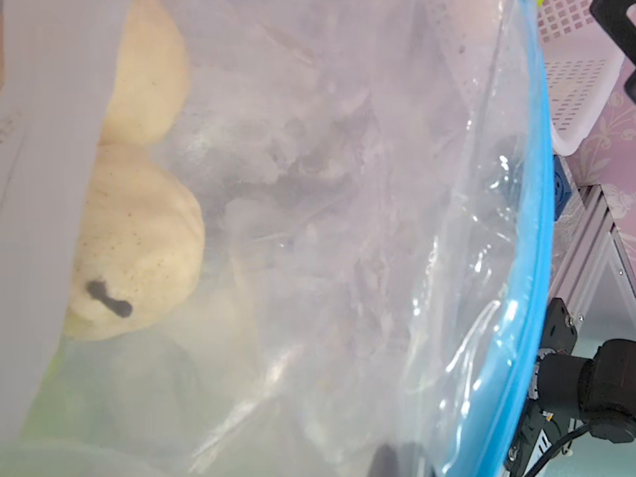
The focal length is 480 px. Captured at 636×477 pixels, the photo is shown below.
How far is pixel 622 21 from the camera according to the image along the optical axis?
0.578 ft

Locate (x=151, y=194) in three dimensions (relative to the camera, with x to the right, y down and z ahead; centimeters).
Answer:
(-4.8, -1.3, 15.5)

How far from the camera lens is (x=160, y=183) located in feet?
0.520

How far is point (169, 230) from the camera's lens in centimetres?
15.3

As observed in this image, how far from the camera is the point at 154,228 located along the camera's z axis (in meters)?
0.151

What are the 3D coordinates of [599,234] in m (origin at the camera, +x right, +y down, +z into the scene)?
(0.430, -0.005, 0.672)

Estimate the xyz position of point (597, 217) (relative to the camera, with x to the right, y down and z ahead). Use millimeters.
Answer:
(427, -29, 672)

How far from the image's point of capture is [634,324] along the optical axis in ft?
2.402

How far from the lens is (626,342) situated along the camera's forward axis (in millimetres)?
457

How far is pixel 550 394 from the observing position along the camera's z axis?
0.510 metres

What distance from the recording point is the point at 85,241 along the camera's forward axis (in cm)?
14.3

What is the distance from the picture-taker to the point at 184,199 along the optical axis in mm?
160

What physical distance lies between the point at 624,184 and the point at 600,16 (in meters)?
0.590
